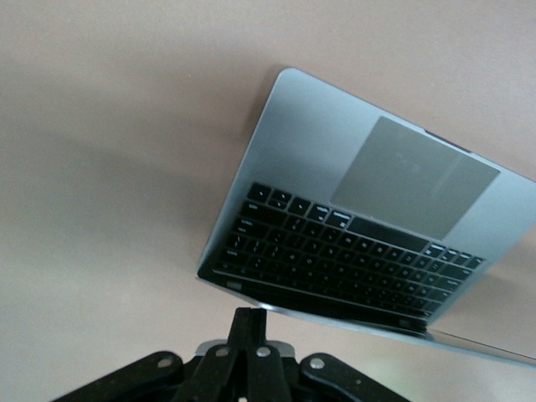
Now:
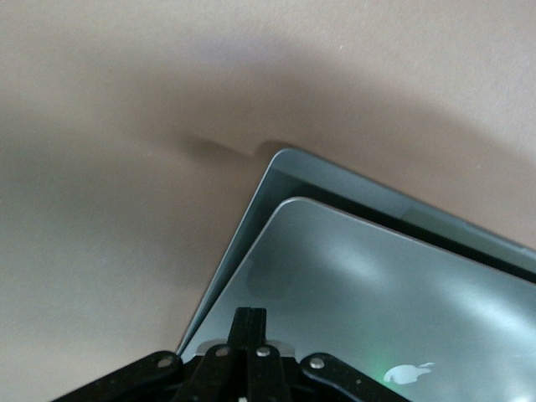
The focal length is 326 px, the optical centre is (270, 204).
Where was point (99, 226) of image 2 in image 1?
[152, 135]
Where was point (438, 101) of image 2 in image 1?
[395, 30]
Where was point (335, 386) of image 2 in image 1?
on the gripper
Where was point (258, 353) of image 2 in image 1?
on the gripper
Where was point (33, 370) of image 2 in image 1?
[98, 262]
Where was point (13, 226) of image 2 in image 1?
[91, 135]
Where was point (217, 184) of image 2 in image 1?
[238, 99]
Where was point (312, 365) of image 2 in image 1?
on the gripper
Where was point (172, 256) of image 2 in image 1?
[204, 160]
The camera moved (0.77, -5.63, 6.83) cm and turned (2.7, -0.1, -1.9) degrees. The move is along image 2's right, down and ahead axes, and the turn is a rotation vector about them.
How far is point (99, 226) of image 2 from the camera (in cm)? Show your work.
Match in image 1: (152, 135)
Lens distortion: small
Without the rotation = (152, 135) rotated by (-2.7, 0.1, 1.9) degrees = (156, 147)
Disparity in y = 147 − 226 = -79 px
Pixels from centre = 147 − 204 = -57 px
Depth = (focal length × move down − pixels from centre × move ahead) ÷ disparity = (326 × (-5.63) − (-57) × 6.83) ÷ (-79) = (-1835.38 − (-389.31)) ÷ (-79) = -1446.07 ÷ (-79) = 18.3 cm
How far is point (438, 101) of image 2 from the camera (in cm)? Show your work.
Match in image 1: (395, 30)
Lens distortion: small
Without the rotation = (395, 30) rotated by (-2.7, 0.1, 1.9) degrees = (398, 53)
Disparity in y = 53 − 101 = -48 px
Pixels from centre = 53 − 204 = -151 px
Depth = (focal length × move down − pixels from centre × move ahead) ÷ disparity = (326 × (-5.63) − (-151) × 6.83) ÷ (-48) = (-1835.38 − (-1031.33)) ÷ (-48) = -804.05 ÷ (-48) = 16.8 cm
